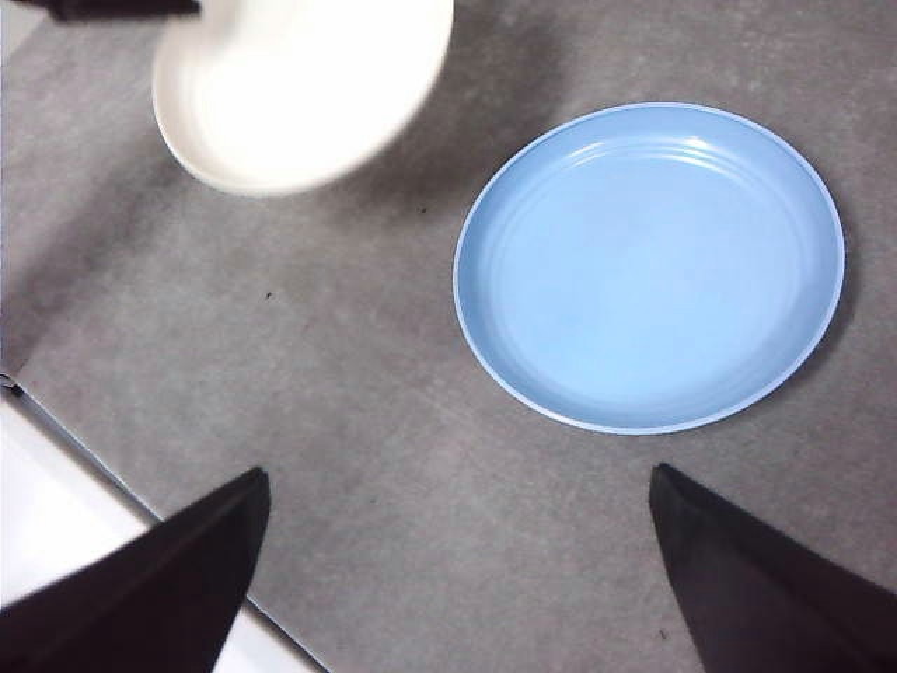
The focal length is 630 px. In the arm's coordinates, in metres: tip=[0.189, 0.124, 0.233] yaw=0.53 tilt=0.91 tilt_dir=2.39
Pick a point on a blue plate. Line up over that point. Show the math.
Blue plate: at (649, 260)
Going straight down, the gripper lands at: (609, 598)
Gap right in the image ≈ 0.042 m
Gap up in the image ≈ 0.174 m
Image right, in the arm's axes = (cos(yaw), sin(yaw)) = (cos(0.53), sin(0.53)) = (0.863, 0.506)
Image up, in the arm's axes = (-sin(yaw), cos(yaw)) = (-0.506, 0.863)
Move = gap right × image right + gap up × image up = 0.042 × (0.863, 0.506) + 0.174 × (-0.506, 0.863) = (-0.052, 0.171) m
New position = tip + move = (0.189, 0.124) + (-0.052, 0.171) = (0.137, 0.295) m
Distance to move = √((-0.052)² + 0.171²) = 0.179 m
Already lined up (within 0.02 m)? 0.179 ≥ 0.02, so no
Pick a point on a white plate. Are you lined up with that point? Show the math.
White plate: at (278, 94)
Going straight down, the gripper lands at: (609, 598)
Gap right in the image ≈ -0.155 m
Gap up in the image ≈ 0.275 m
Image right, in the arm's axes = (cos(yaw), sin(yaw)) = (cos(0.53), sin(0.53)) = (0.863, 0.506)
Image up, in the arm's axes = (-sin(yaw), cos(yaw)) = (-0.506, 0.863)
Move = gap right × image right + gap up × image up = -0.155 × (0.863, 0.506) + 0.275 × (-0.506, 0.863) = (-0.273, 0.159) m
New position = tip + move = (0.189, 0.124) + (-0.273, 0.159) = (-0.084, 0.283) m
Distance to move = √((-0.273)² + 0.159²) = 0.316 m
Lined up (within 0.02 m)? 0.316 ≥ 0.02, so no
